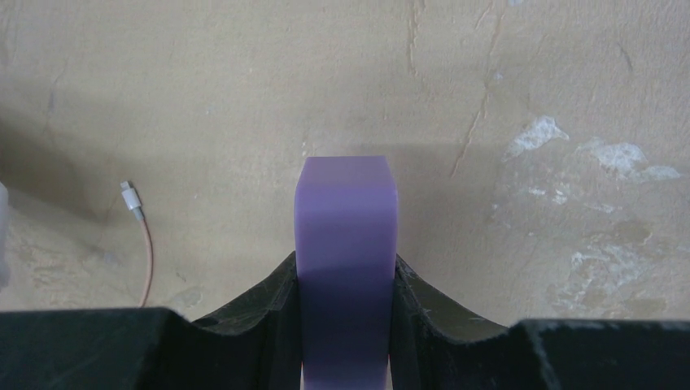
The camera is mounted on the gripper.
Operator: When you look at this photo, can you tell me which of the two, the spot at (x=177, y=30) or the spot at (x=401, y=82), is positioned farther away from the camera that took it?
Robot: The spot at (x=177, y=30)
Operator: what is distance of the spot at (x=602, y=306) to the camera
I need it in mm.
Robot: 171 mm
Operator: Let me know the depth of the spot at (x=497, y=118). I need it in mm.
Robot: 175 mm
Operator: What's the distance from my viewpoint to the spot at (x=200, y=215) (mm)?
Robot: 241 mm
